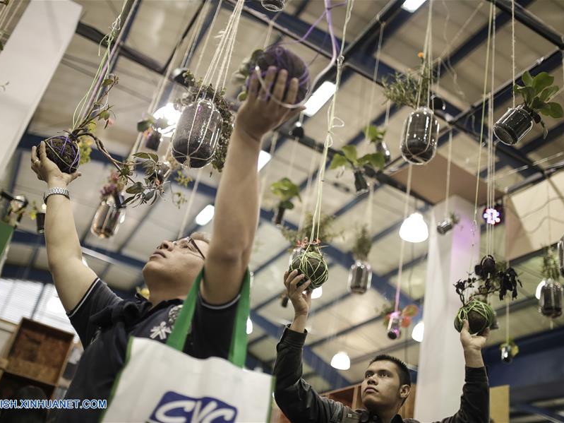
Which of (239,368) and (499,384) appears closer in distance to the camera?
(239,368)

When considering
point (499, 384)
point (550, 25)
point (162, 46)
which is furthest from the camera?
point (499, 384)

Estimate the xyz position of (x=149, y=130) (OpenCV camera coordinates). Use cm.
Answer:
(-94, -57, 384)

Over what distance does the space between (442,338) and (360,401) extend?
184 centimetres

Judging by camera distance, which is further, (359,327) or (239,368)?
(359,327)

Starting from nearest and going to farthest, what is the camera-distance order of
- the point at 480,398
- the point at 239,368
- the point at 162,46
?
the point at 239,368, the point at 480,398, the point at 162,46

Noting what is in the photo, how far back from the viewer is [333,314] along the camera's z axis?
12.4 meters

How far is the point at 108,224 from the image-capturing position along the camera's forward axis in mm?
4432

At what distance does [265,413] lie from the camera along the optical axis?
976mm

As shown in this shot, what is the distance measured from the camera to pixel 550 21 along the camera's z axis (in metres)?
5.17

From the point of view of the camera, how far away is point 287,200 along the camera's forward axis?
5293 millimetres

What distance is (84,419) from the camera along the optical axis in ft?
3.65

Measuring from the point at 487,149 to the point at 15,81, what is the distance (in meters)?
5.11

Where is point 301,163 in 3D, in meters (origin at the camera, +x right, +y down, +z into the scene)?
(0.31, -0.75, 8.52)

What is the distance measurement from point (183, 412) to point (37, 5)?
14.9ft

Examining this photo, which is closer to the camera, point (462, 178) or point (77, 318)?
point (77, 318)

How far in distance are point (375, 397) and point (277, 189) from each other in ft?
10.5

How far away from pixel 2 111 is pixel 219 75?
2821 millimetres

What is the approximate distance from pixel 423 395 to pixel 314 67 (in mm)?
3744

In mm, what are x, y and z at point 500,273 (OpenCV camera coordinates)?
(1126, 320, 2814)

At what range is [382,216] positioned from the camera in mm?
9128

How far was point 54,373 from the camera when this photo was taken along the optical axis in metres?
6.16

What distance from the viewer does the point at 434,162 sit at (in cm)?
541
